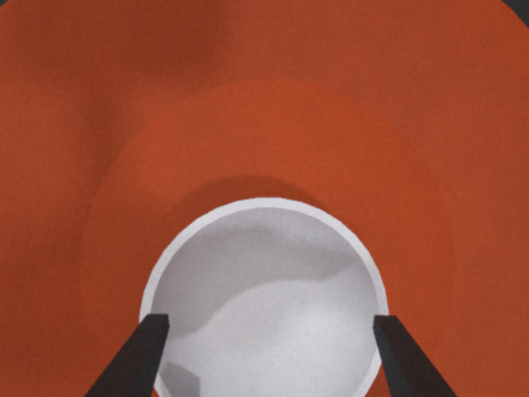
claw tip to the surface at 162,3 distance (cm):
10.8
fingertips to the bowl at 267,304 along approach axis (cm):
2.2
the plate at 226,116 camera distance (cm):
14.5
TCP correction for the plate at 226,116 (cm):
left by 1.7 and up by 4.9
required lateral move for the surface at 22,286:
left
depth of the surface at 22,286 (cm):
13.2
